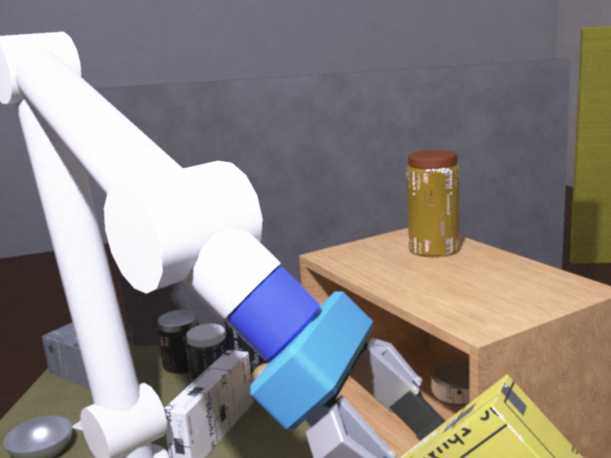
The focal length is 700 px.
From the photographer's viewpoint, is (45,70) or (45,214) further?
(45,214)

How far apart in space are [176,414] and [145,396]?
58mm

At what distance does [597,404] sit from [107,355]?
62.5 cm

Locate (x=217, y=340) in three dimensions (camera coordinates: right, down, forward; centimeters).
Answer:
(-14.1, 17.9, 112.0)

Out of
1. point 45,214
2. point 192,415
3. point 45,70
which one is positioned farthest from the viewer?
point 192,415

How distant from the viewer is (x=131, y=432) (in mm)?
894

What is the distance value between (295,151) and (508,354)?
92.0 centimetres

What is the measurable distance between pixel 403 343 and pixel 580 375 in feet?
1.308

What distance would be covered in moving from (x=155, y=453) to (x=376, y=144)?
2.853ft

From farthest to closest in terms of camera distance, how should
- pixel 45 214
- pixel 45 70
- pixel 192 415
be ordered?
pixel 192 415 → pixel 45 214 → pixel 45 70

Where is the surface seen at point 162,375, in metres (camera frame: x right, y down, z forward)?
(-0.258, 0.264, 1.252)

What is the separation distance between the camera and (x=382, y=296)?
0.893 metres

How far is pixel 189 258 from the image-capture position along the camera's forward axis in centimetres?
47.3

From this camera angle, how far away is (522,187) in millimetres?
1567

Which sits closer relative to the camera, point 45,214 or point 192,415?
point 45,214

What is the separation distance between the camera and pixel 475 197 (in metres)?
1.584

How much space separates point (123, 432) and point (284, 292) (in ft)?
1.665

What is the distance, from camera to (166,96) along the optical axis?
62.29 inches

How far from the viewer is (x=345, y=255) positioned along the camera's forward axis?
105.6 centimetres

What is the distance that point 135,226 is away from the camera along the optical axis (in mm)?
474

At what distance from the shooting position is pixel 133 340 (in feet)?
5.824

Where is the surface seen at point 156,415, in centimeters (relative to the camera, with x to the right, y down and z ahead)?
(-19.6, 24.7, 91.8)
